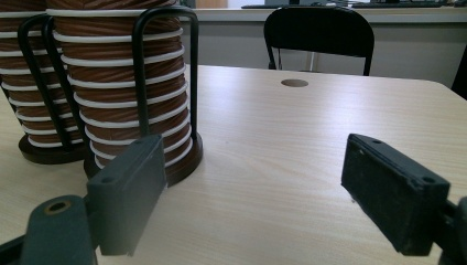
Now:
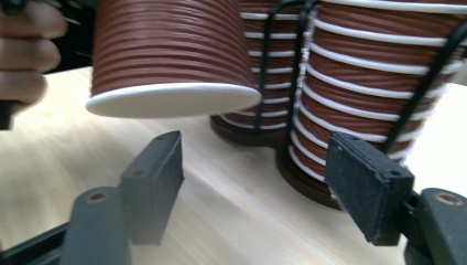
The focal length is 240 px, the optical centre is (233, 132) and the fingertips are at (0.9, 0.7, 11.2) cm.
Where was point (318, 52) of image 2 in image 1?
[71, 63]
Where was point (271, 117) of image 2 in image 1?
[75, 130]
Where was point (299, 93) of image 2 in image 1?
[77, 105]
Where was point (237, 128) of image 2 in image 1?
[46, 149]
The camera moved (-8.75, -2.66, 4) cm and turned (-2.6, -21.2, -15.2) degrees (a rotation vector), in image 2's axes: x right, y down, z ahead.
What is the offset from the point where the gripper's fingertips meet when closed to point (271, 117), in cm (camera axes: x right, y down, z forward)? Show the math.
Same point in image 1: (75, 130)
Lens distortion: small
Corrected for the turn = (75, 130) rotated by (2.6, 21.2, 15.2) degrees = (186, 95)
Shift in x = 186 - 271 = -85 px
Pixels from centre = 186 - 233 = -47 px
Depth = (focal length · move right - pixels from centre · move ahead) / shift = (240 · (-8.75) - (-47) · 4) / (-85) = (-2100 - (-188)) / (-85) = -1912 / (-85) = 22.5 cm
Right of the camera = (x - centre x) · depth / focal length = (271 - 233) · 22.5 / 240 = 3.6 cm
Down from the camera = (y - centre y) · depth / focal length = (117 - 132) · 22.5 / 240 = -1.4 cm
Offset = (right, down, depth) - fingertips = (3.6, -1.4, 22.5) - (0.9, 0.7, 11.2) = (2.7, -2.1, 11.3) cm
Between the fingers? no
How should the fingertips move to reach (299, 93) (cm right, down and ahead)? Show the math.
Same point in image 1: (77, 105)
Lens distortion: small
Corrected for the turn = (77, 105) rotated by (2.6, 21.2, 15.2) degrees = (193, 74)
Shift in x = 193 - 299 = -106 px
Pixels from centre = 193 - 233 = -40 px
Depth = (focal length · move right - pixels from centre · move ahead) / shift = (240 · (-8.75) - (-40) · 4) / (-106) = (-2100 - (-160)) / (-106) = -1940 / (-106) = 18.3 cm
Right of the camera = (x - centre x) · depth / focal length = (299 - 233) · 18.3 / 240 = 5.0 cm
Down from the camera = (y - centre y) · depth / focal length = (93 - 132) · 18.3 / 240 = -3.0 cm
Offset = (right, down, depth) - fingertips = (5.0, -3.0, 18.3) - (0.9, 0.7, 11.2) = (4.1, -3.7, 7.1) cm
Between the fingers? no
